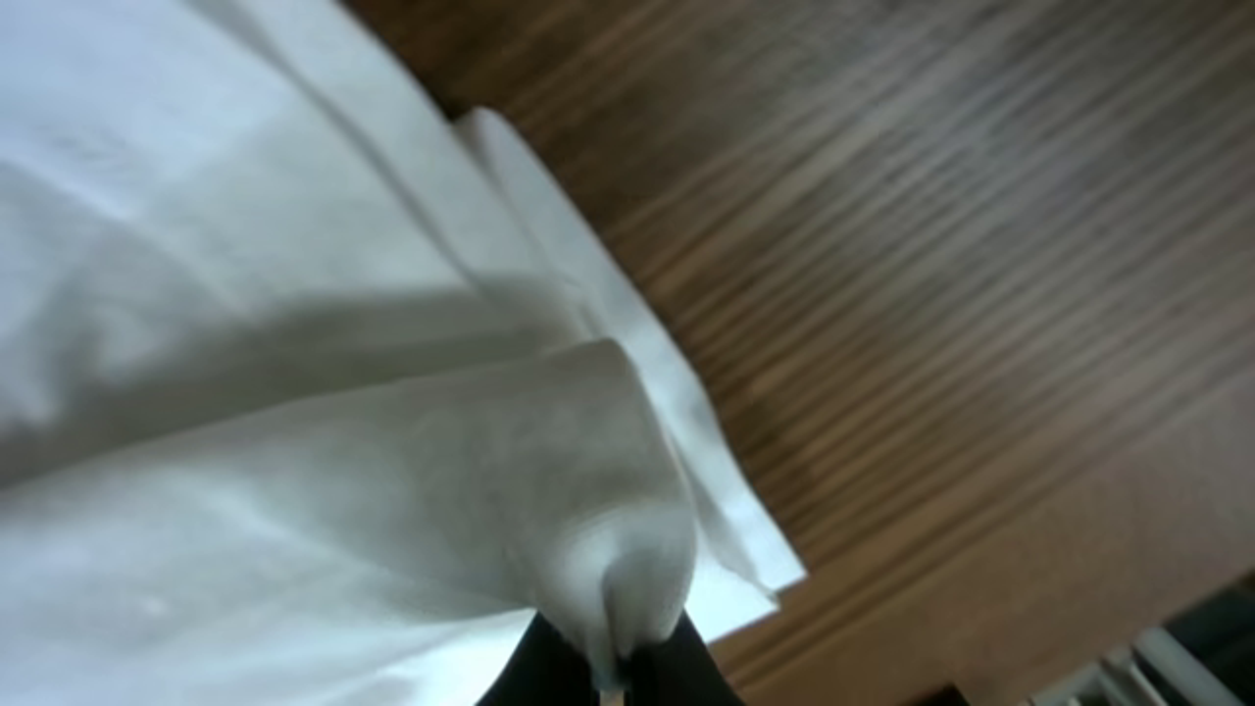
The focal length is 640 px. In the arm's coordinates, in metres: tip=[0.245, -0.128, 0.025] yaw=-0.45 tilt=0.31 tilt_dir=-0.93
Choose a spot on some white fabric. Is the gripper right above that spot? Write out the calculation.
White fabric: pixel (271, 252)
Going straight down, the gripper lands at: (570, 432)
Gap right in the image ≈ -0.043 m
Gap up in the image ≈ 0.043 m
Image right, in the arm's axes = (cos(yaw), sin(yaw)) = (cos(-0.45), sin(-0.45)) = (0.900, -0.435)
Image up, in the arm's axes = (-sin(yaw), cos(yaw)) = (0.435, 0.900)
Move = gap right · image right + gap up · image up = -0.043 · (0.900, -0.435) + 0.043 · (0.435, 0.900) = (-0.020, 0.057) m
Goal = tip + move = (0.245, -0.128) + (-0.020, 0.057) = (0.225, -0.071) m
Length of the move = √((-0.020)² + 0.057²) = 0.060 m
Lined up (within 0.02 m)? 0.060 ≥ 0.02, so no
